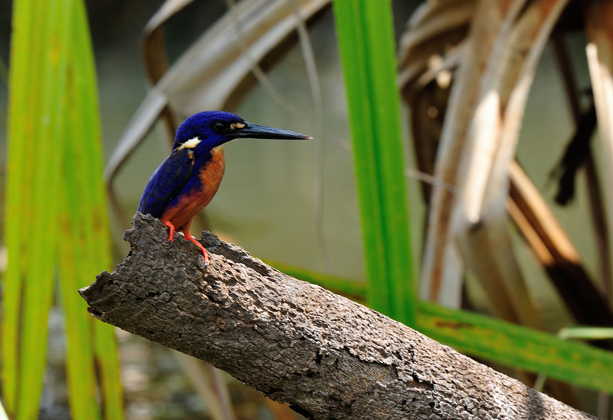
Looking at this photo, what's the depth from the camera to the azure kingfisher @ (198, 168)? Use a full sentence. The camera sees the azure kingfisher @ (198, 168) at a depth of 18.0 inches.
